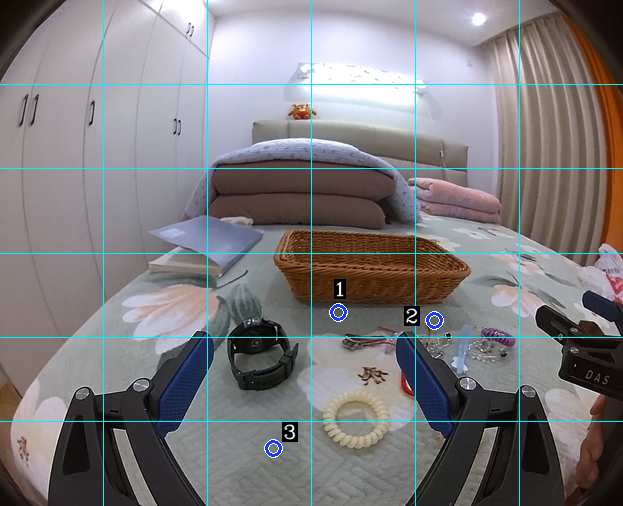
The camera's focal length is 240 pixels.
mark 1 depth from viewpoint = 31.3 cm.
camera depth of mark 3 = 13.7 cm.
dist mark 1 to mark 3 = 20.1 cm.
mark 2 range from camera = 29.1 cm.
